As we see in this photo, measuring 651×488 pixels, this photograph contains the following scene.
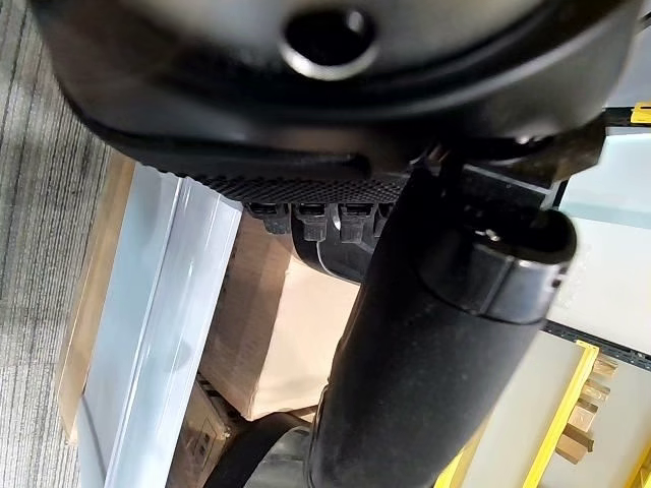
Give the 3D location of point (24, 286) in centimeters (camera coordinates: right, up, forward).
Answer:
(-47.8, -4.3, 46.1)

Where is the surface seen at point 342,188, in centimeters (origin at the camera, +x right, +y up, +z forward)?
(0.0, 1.9, 8.4)

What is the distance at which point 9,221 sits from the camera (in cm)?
42.5

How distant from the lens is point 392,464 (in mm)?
80

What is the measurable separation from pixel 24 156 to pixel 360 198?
1.827ft

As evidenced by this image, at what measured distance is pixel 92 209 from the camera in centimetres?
48.7

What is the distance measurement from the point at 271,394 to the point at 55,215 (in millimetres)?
448

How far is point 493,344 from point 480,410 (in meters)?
0.020

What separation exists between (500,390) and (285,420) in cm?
25.2

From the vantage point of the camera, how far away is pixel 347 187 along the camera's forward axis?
8.4cm

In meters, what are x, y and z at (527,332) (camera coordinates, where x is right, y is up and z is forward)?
(0.037, -0.015, 0.061)

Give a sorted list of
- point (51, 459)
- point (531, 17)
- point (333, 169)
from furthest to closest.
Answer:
point (51, 459) → point (333, 169) → point (531, 17)

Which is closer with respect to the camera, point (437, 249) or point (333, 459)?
point (437, 249)

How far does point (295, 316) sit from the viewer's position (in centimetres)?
27.9

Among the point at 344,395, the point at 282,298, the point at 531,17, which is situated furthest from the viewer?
the point at 282,298

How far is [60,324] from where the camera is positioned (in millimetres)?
508

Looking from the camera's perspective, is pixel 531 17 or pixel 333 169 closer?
pixel 531 17

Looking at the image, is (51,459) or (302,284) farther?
(51,459)

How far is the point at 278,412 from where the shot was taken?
0.283 meters

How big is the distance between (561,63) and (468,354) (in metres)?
0.051

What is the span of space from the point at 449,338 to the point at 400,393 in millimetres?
19

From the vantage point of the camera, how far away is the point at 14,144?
1.328 ft

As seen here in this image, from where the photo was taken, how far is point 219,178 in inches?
2.84
